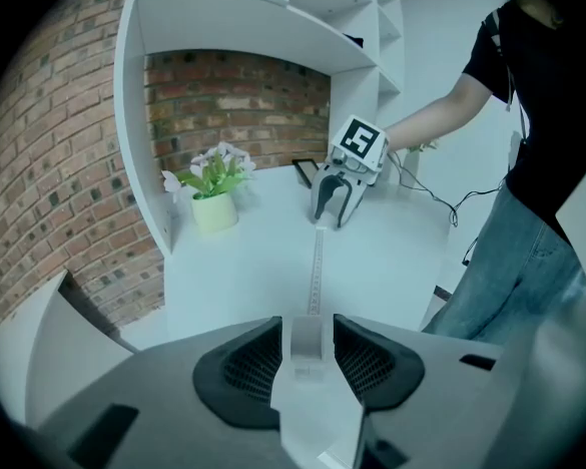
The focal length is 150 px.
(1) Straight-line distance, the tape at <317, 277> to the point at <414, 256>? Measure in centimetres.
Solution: 19.3
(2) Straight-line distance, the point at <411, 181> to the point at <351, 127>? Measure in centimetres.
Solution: 58.7
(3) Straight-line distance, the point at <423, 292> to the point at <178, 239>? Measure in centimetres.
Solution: 48.0
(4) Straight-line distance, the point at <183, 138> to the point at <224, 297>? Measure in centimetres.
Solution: 51.4
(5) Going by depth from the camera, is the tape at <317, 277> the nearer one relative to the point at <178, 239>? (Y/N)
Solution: Y
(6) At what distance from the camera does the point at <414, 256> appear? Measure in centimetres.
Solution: 23.1
